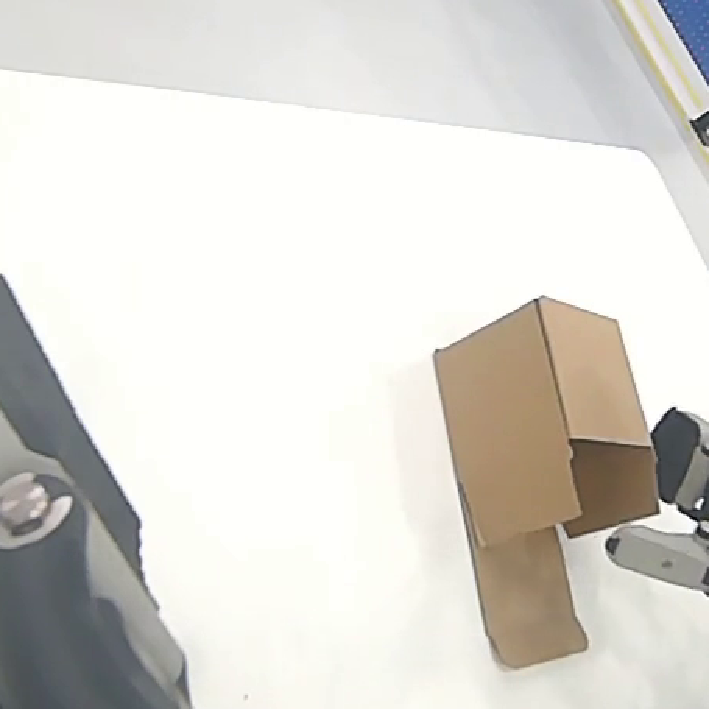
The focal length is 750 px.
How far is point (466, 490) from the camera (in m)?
0.412
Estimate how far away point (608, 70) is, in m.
2.920
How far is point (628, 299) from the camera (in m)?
0.676
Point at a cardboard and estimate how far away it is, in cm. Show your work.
Location: (546, 426)
Edge pixels: (460, 497), (653, 460)
Apparent span = sqrt((653 - 460)^2 + (497 - 460)^2) = 197 px
Physical span ≈ 10.9 cm
Distance = focal length * physical span / apparent span = 750 * 10.9 / 197 = 41.5 cm
